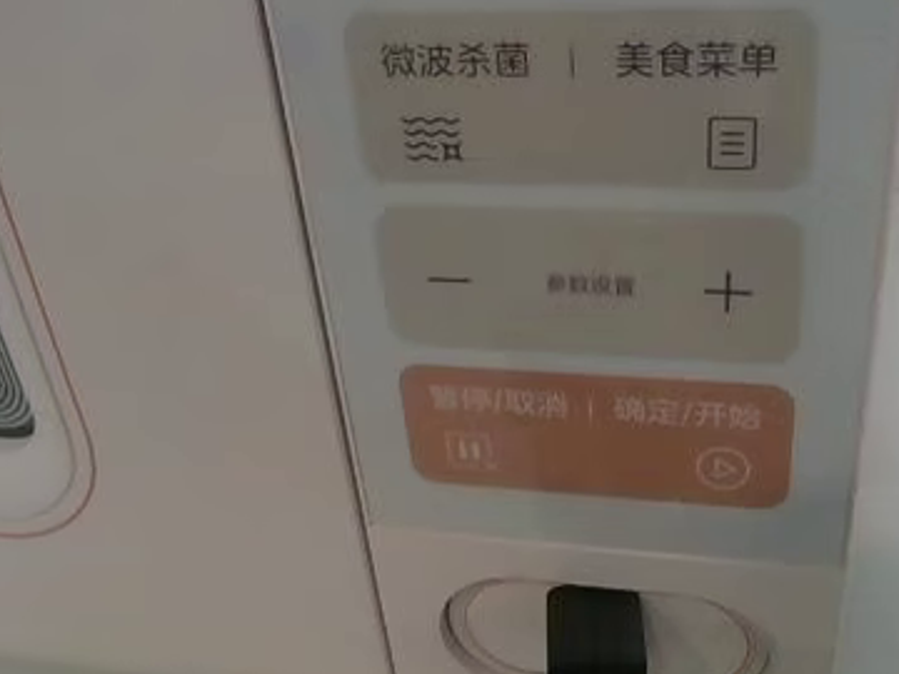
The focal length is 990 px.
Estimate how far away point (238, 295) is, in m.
0.150
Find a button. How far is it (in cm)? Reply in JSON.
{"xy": [653, 285], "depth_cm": 13.5}
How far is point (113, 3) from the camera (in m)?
0.131
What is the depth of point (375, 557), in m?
0.173
